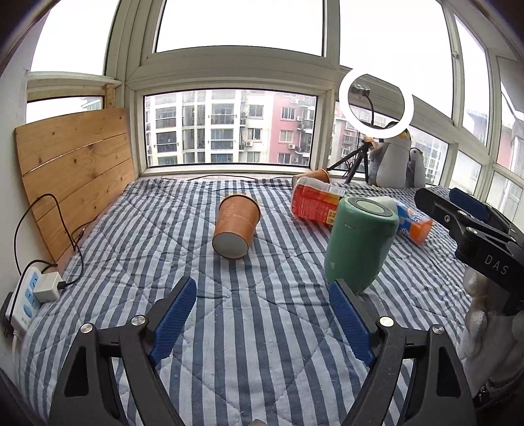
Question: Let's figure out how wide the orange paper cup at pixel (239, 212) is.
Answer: In reality, the orange paper cup at pixel (239, 212) is 5.8 cm wide.

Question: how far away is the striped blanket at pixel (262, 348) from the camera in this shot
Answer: From the viewpoint of this photo, the striped blanket at pixel (262, 348) is 17.8 cm away.

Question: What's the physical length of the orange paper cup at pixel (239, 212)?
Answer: The longest measurement of the orange paper cup at pixel (239, 212) is around 10.5 cm.

